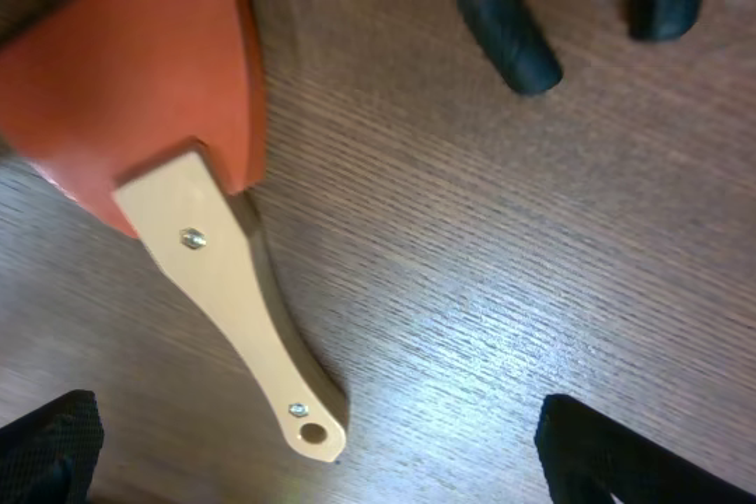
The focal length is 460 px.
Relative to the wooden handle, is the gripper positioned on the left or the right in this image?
right
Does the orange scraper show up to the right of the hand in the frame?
no
